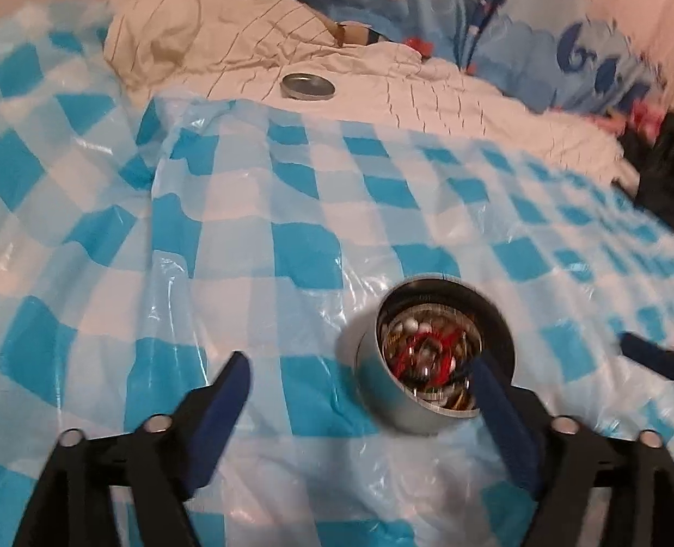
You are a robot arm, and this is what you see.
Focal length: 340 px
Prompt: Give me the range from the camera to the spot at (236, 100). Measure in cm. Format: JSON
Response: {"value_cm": 34}

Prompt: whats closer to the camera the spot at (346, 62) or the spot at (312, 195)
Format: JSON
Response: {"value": "spot at (312, 195)"}

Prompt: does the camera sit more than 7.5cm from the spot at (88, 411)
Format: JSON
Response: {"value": true}

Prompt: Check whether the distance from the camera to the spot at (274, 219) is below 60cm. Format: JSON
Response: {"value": true}

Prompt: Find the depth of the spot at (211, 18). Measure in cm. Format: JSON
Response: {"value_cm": 55}

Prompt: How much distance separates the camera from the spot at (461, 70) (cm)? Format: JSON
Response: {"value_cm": 85}

